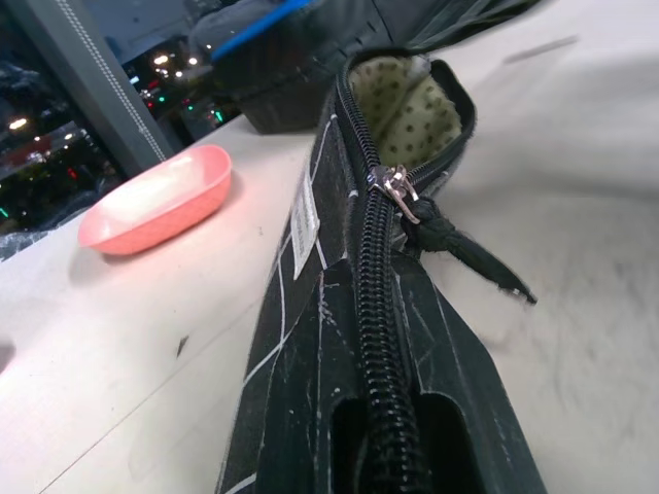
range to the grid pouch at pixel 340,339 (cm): 6.5
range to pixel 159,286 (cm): 29.8
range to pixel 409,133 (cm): 14.4
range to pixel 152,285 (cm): 30.2
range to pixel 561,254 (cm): 17.5
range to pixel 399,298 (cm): 7.1
